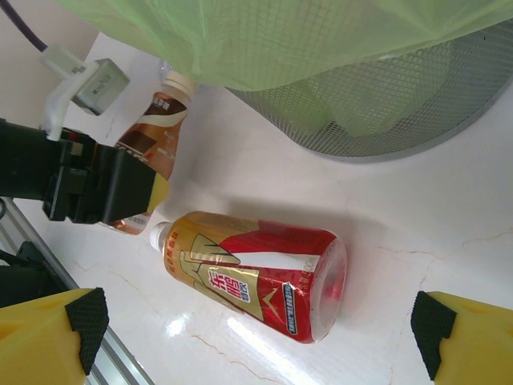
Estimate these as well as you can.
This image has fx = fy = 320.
**If the camera's view of one object were obstructed by the other after lining them up, which would be getting obstructed, the white cap at (178,83) or the bottle at (256,277)?**
the white cap

**A laser rangefinder at the camera fires one pulse that strikes both the white cap at (178,83) and the bottle at (256,277). Does the reflection off the white cap at (178,83) come back later?**
yes

**To bring the bottle at (256,277) horizontally closer to the white cap at (178,83), is moving it leftward in the image the wrong way?**
no

**Project the centers of the white cap at (178,83) and the bottle at (256,277) onto the image's horizontal axis. Which end of the resulting interval, right or left, comes from the bottle at (256,277)?**
right

